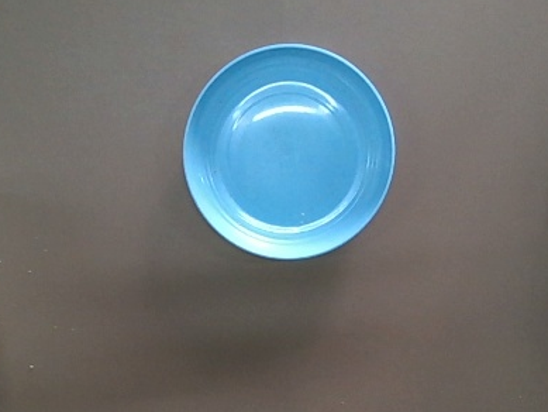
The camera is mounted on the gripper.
Is the blue plate more than 10 centimetres in width? (yes/no)
Yes.

Depth to the blue plate, please. (Unit: cm) Round it. Don't use digits.
Fifty-three centimetres.

